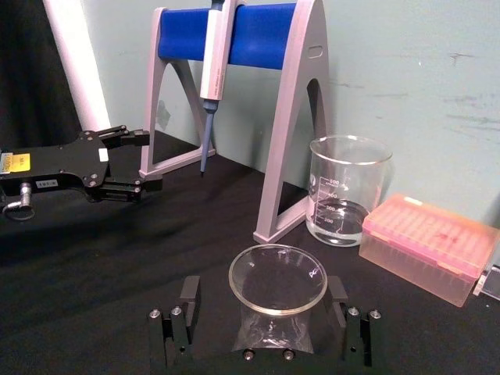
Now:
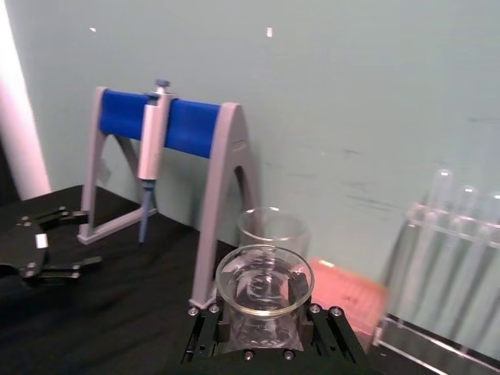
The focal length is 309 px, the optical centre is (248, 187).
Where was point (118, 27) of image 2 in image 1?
out of view
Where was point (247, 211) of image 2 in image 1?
[319, 139]
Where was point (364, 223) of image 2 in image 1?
[469, 150]
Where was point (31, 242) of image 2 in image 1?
[93, 155]
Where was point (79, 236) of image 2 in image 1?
[140, 171]
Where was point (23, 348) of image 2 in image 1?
[90, 264]
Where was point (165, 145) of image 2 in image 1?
[229, 61]
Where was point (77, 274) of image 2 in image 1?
[139, 189]
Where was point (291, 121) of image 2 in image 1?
[380, 25]
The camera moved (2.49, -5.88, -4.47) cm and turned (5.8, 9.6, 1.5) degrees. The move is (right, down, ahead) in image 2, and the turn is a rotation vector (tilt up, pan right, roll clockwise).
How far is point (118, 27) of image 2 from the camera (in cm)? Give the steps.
Same point in image 1: out of view, so can't triangulate
Depth ≈ 58.5 cm
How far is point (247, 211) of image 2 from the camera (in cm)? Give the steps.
Same point in image 1: (319, 139)
Lens distortion: small
Corrected for the turn = (319, 139) rotated by (-5.8, -9.6, -1.5) degrees = (265, 170)
Shift in y = 170 − 211 = -41 px
Pixels from centre = 170 − 187 = -17 px
Depth = (focal length × move down − pixels from centre × move ahead) ÷ shift = (309 × (-5.88) − (-17) × (-4.47)) ÷ (-41) = (-1816.92 − 75.99) ÷ (-41) = -1892.91 ÷ (-41) = 46.2 cm
